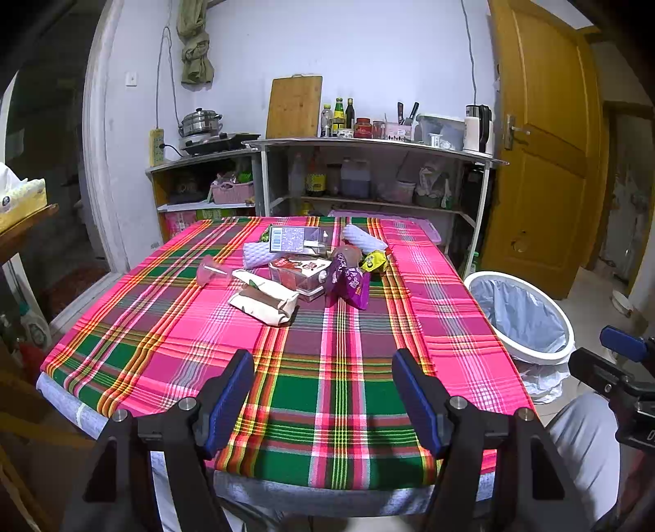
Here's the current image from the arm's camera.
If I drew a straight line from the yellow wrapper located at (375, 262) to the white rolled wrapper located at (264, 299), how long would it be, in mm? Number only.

162

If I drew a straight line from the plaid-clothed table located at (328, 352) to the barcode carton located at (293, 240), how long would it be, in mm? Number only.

161

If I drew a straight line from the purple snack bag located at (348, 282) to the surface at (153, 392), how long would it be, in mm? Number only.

241

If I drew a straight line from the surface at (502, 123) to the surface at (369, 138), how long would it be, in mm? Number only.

727

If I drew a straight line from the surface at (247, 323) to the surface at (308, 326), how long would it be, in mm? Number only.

70

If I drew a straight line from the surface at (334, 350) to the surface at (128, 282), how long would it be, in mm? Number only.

378

